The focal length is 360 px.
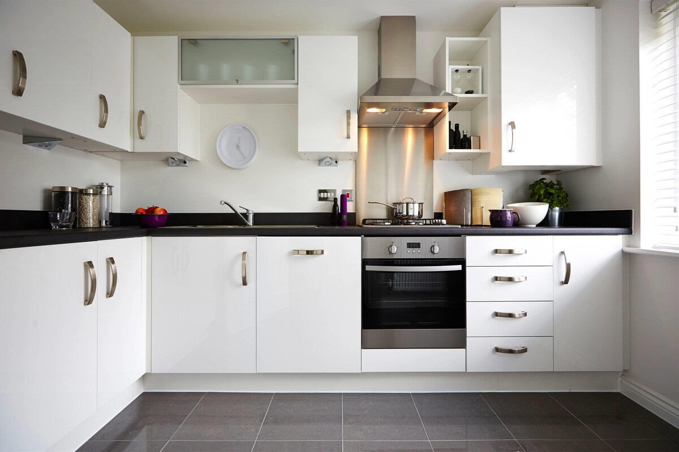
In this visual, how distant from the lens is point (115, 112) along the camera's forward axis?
213cm

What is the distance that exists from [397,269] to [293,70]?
4.84 ft

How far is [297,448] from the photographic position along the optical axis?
1.59 metres

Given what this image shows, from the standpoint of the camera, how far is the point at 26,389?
1.26m

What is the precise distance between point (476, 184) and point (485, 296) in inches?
40.8

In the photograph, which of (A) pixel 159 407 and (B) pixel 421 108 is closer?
(A) pixel 159 407

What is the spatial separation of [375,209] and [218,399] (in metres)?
1.63

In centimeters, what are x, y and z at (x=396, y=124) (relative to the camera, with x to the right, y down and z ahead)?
(42, -76, 267)

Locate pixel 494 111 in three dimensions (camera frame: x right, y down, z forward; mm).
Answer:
(1042, -775, 2408)

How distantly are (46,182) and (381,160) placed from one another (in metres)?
2.10

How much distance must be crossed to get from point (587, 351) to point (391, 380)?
114 cm

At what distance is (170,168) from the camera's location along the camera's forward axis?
2.72 meters

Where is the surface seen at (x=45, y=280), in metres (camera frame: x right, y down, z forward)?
(-1.10, 0.20, 1.34)

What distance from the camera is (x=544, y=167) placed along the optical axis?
8.06 ft

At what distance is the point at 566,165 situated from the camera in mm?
2348

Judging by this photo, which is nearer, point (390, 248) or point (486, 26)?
point (390, 248)

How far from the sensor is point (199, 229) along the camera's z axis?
2.03 meters

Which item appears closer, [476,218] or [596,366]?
[596,366]

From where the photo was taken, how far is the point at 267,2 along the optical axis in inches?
90.7

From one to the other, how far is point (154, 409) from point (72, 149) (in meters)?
1.61

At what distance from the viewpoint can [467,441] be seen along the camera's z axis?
64.5 inches
